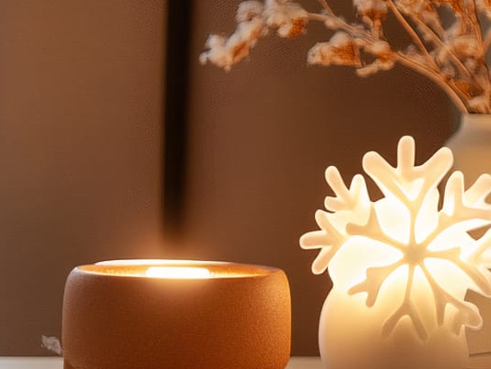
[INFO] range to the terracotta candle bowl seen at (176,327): 1.190m
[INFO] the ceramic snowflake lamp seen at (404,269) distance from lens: 1.235m
